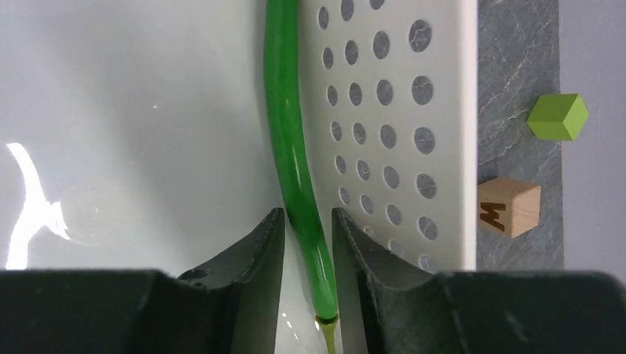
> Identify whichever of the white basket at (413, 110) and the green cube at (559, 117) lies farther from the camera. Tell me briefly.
The farther one is the green cube.
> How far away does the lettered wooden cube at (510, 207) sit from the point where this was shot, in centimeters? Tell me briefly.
20.1 cm, roughly.
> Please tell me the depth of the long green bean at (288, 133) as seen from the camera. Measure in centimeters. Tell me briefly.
Looks like 13.4 cm.
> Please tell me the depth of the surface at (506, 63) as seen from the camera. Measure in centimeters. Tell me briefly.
That's 21.5 cm.
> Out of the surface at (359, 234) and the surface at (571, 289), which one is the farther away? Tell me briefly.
the surface at (359, 234)
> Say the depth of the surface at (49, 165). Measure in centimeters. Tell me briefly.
That's 11.1 cm.
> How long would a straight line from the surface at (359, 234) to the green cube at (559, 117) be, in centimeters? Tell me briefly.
Somewhere around 20.4 cm.
